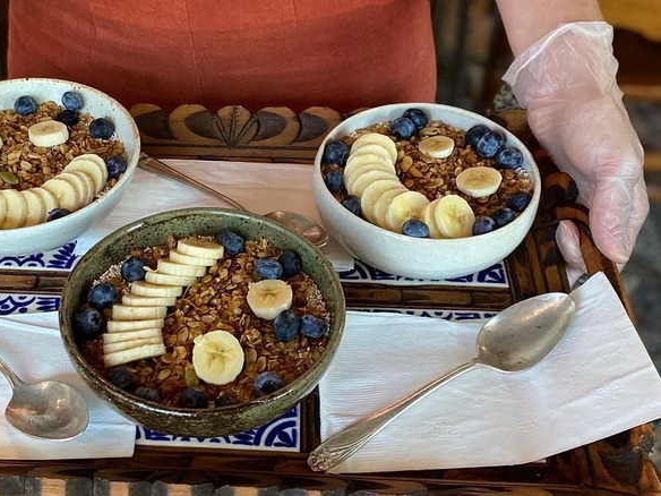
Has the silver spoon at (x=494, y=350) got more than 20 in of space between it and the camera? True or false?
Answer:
True.
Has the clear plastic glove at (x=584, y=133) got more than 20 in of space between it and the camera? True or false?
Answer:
True.
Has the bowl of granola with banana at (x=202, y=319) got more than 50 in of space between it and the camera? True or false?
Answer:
False.
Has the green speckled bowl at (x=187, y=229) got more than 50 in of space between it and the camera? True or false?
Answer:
False.
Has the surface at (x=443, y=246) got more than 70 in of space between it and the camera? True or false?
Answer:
False.
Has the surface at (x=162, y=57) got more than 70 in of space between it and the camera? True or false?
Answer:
False.
